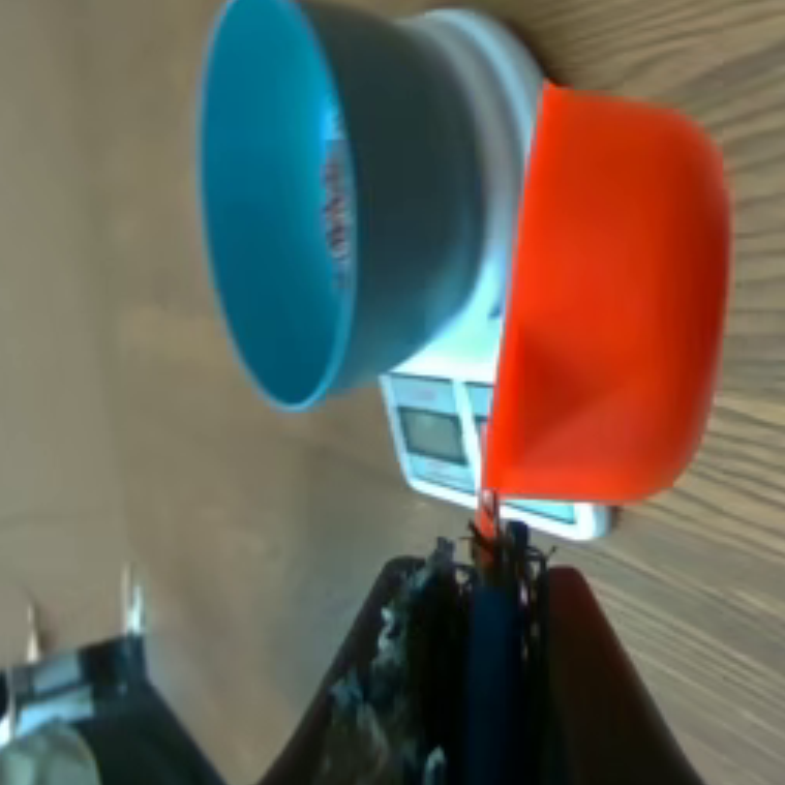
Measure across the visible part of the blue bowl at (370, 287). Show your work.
Actual size ≈ 13.7 cm
Edge pixels: (318, 0), (361, 382)
Apparent size = √((361 - 318)² + (382 - 0)²) = 384 px
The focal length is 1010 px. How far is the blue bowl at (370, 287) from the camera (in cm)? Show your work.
Depth = focal length × actual size / apparent size = 1010 × 13.7 / 384 = 36.0 cm
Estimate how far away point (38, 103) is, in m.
1.051
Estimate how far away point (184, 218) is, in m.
0.839
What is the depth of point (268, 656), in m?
0.763
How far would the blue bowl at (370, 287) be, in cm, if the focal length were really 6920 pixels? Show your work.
Depth = focal length × actual size / apparent size = 6920 × 13.7 / 384 = 246.9 cm
